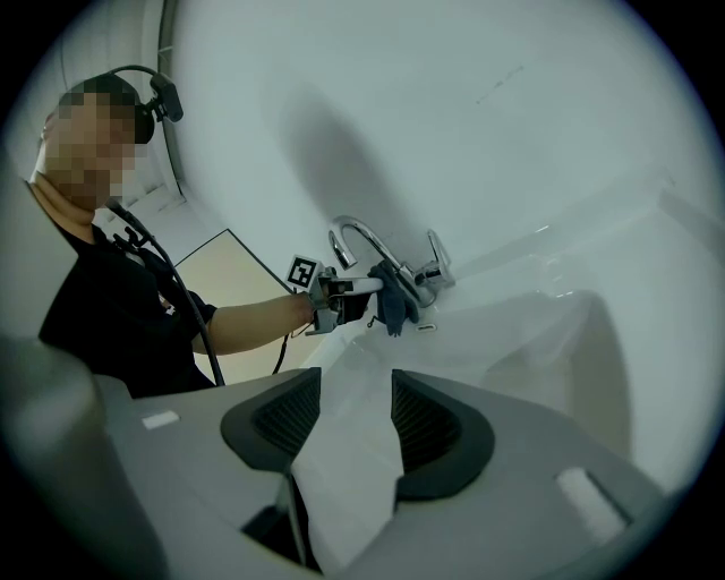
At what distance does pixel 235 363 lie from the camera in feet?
2.630

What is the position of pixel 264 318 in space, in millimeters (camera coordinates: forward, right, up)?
(313, -190, -62)

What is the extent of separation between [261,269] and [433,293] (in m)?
1.090

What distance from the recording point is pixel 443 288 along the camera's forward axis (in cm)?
35.9

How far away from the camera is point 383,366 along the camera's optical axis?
499mm

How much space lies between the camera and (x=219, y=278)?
93.2 cm

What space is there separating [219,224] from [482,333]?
1774mm

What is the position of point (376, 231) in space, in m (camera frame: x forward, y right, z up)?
(0.411, 0.042, 0.139)

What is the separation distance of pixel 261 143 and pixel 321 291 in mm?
535

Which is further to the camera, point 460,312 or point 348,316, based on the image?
point 348,316

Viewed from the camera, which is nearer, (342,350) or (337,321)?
(337,321)

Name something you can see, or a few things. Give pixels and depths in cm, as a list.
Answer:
- faucet (377,245): 34.1 cm
- cloth (392,298): 31.9 cm

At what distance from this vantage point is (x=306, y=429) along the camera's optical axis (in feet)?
0.257

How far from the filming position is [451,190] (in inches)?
10.02

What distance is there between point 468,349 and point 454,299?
0.106 metres

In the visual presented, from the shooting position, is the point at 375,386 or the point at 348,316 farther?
the point at 375,386

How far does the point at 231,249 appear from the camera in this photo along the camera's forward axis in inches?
40.47

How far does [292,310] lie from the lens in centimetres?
33.0
